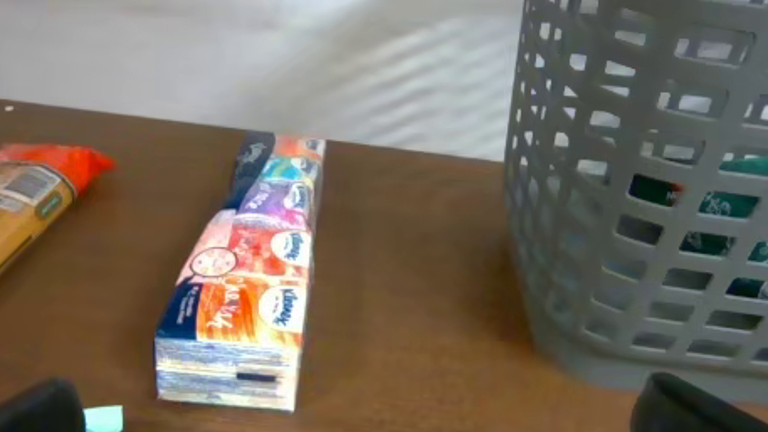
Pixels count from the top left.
Operator: What's the fingertip-to-target distance if the target is the green packet at (103,416)? Tell me briefly.
Robot: About 19.5 centimetres from the green packet at (103,416).
